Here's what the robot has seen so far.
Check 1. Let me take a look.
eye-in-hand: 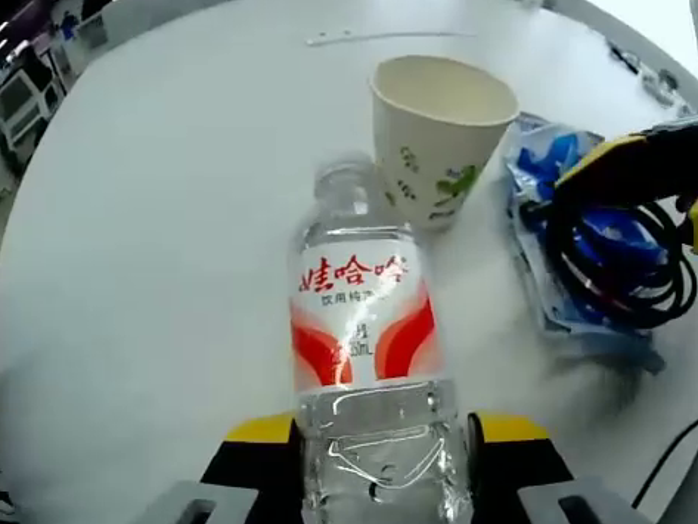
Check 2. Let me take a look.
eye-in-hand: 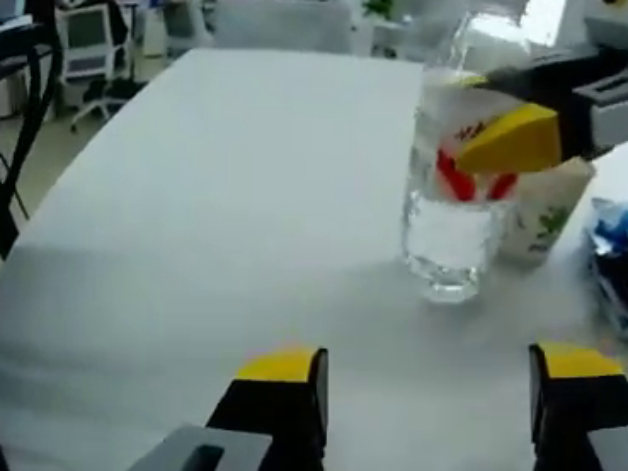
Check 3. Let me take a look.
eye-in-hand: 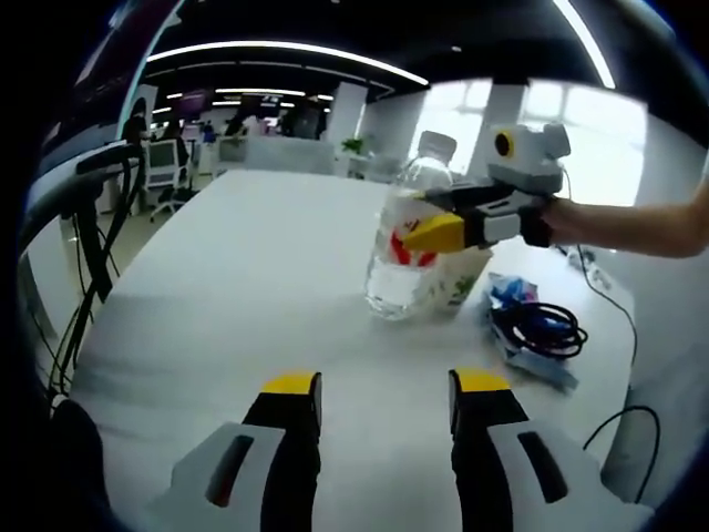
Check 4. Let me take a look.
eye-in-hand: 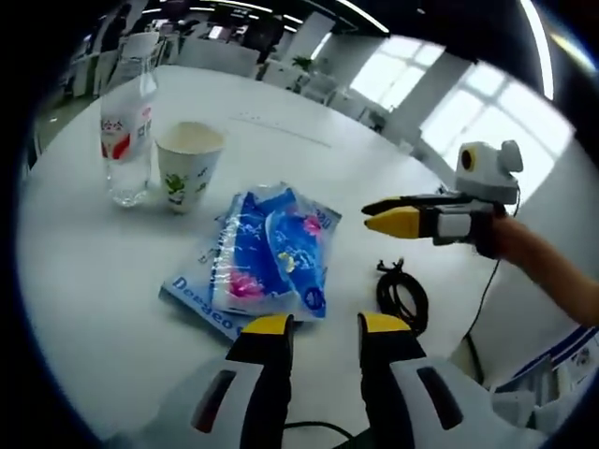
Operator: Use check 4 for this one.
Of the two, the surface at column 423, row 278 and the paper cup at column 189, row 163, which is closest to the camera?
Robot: The paper cup at column 189, row 163.
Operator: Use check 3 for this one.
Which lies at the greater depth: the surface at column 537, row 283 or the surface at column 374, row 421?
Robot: The surface at column 537, row 283.
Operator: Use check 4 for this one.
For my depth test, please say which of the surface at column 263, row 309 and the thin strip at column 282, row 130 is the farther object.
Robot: The thin strip at column 282, row 130.
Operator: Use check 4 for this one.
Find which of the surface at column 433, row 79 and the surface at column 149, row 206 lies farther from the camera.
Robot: The surface at column 433, row 79.
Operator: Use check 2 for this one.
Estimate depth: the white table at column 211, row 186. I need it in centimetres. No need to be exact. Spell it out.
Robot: Thirty centimetres.
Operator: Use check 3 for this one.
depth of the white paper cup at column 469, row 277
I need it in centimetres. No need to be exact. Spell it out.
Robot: Twenty-three centimetres.
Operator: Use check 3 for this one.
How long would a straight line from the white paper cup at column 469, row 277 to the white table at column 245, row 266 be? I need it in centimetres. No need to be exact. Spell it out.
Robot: Twenty-five centimetres.
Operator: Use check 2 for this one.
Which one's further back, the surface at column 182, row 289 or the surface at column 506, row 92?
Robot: The surface at column 182, row 289.
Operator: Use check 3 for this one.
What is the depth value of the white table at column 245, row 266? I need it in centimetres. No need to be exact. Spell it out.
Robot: Twenty-five centimetres.
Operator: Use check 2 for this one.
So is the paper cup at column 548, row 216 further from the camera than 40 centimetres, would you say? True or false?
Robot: False.
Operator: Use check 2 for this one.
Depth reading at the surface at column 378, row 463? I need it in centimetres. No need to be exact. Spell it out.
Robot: Thirteen centimetres.
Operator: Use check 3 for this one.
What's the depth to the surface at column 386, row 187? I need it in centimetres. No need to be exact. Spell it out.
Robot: Ninety-six centimetres.
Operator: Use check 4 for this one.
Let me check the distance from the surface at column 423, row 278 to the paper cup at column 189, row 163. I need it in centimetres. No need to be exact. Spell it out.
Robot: Forty centimetres.
